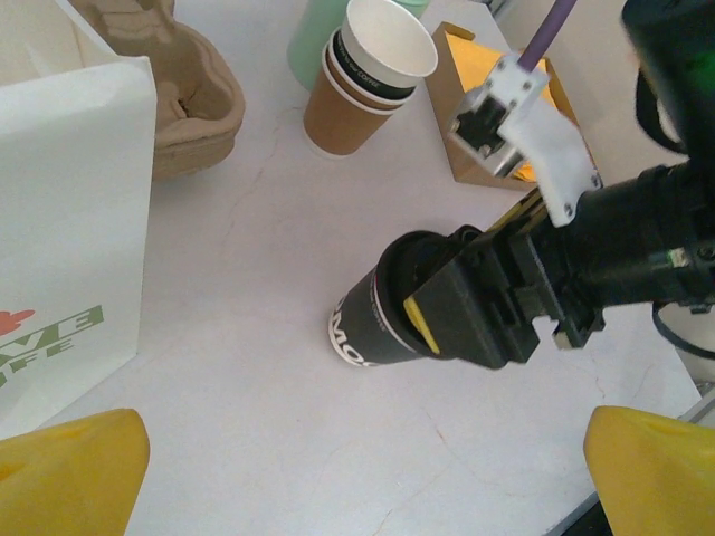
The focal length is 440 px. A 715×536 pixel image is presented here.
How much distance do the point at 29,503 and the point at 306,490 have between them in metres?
0.286

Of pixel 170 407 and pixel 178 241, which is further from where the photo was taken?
pixel 178 241

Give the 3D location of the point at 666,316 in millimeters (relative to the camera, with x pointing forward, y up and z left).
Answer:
(675, -76, -478)

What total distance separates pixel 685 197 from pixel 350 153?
0.326 m

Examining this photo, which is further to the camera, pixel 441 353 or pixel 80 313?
pixel 441 353

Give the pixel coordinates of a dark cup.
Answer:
(375, 326)

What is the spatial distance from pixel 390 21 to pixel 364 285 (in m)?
0.232

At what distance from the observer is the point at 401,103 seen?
0.383 metres

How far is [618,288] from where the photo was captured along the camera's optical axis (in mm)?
190

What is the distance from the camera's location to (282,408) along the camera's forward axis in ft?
1.098

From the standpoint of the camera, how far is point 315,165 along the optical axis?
0.443 meters

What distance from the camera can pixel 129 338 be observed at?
0.824ft

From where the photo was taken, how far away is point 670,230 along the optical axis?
0.171 m

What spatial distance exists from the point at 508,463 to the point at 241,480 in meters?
0.248

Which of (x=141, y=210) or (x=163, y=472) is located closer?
(x=141, y=210)

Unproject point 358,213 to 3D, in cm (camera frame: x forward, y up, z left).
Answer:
(44.3, 5.4, 0.0)

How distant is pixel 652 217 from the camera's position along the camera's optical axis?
0.576 ft

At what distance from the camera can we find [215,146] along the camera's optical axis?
1.036 ft
